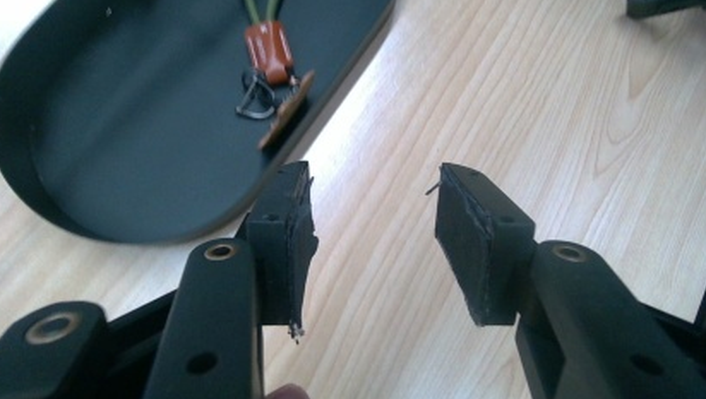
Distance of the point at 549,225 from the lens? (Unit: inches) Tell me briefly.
Maybe 9.7 inches.
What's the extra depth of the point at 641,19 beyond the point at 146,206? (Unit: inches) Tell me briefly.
Looks like 2.6 inches.
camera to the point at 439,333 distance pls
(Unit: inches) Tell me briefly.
Estimated at 8.9 inches.
